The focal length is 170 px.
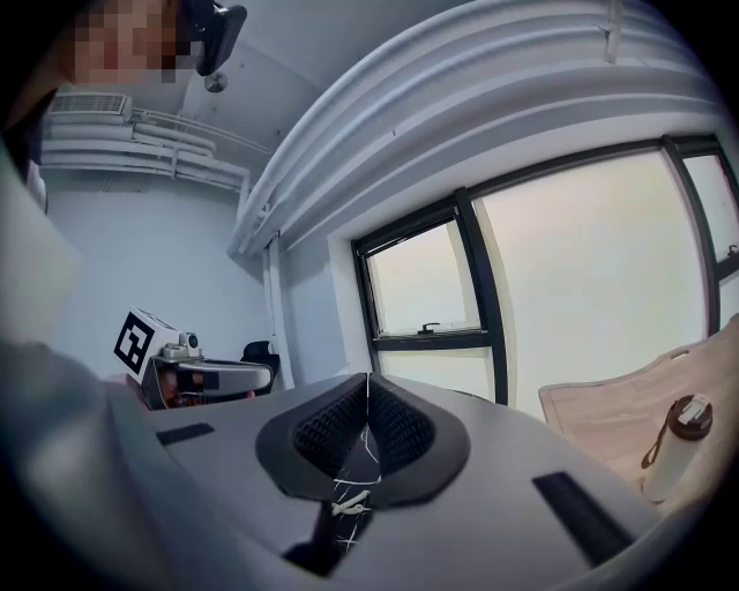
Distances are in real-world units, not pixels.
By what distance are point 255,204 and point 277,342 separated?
1.143m

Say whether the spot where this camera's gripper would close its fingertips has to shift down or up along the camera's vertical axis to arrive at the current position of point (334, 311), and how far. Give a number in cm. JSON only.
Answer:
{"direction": "down", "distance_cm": 8.9}

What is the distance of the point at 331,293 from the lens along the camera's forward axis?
1.264 metres

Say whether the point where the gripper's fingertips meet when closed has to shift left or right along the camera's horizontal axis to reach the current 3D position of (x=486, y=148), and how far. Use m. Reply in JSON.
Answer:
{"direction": "right", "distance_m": 0.551}

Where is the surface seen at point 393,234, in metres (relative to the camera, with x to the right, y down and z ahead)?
(0.165, -0.419, 1.242)

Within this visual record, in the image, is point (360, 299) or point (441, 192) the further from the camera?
point (360, 299)

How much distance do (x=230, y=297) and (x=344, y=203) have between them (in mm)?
1475

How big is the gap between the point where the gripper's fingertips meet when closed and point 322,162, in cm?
105.6

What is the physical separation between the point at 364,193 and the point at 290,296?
1.236m

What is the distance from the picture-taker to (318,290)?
4.509 ft

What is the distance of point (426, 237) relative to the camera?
114.4cm

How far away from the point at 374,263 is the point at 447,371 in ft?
3.239

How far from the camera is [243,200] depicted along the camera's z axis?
131.7 centimetres

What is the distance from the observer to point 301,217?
134.6cm

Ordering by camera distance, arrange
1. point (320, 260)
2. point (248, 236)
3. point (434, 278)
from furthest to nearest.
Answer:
1. point (248, 236)
2. point (320, 260)
3. point (434, 278)

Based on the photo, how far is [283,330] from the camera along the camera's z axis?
147.6 centimetres

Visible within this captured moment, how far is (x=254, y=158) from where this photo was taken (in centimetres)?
159.5

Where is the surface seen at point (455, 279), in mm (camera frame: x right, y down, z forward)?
(542, -76, 1049)

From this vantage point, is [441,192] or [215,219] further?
[215,219]

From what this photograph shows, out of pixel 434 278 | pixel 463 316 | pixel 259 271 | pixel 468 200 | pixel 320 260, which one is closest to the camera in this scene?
pixel 468 200

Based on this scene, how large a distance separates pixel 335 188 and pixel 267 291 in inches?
45.13

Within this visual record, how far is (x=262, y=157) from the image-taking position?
1.621 meters

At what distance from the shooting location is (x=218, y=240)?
1.484m

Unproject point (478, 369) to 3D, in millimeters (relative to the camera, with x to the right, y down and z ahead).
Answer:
(684, 497, 949)

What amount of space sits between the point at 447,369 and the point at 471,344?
0.884ft

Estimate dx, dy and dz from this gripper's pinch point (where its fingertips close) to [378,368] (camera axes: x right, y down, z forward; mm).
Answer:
(68, 584, 1261)
